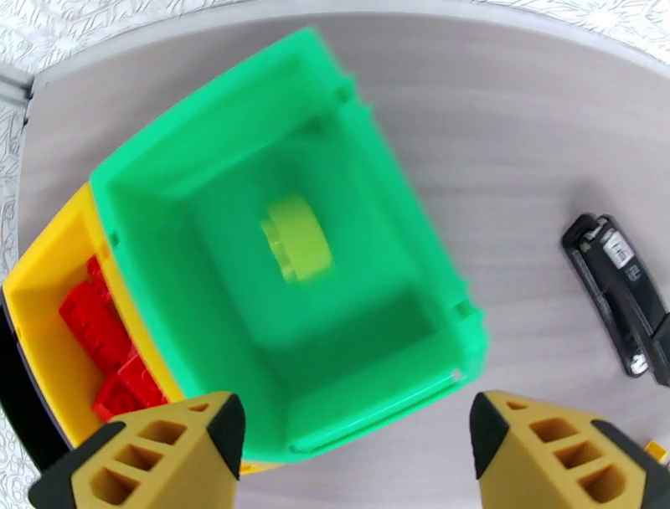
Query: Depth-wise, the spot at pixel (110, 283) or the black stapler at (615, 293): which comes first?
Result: spot at pixel (110, 283)
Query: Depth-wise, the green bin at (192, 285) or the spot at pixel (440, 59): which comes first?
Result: green bin at (192, 285)
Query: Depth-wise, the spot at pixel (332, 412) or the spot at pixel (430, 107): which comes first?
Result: spot at pixel (332, 412)
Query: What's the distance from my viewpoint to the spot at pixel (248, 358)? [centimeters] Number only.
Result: 18.3
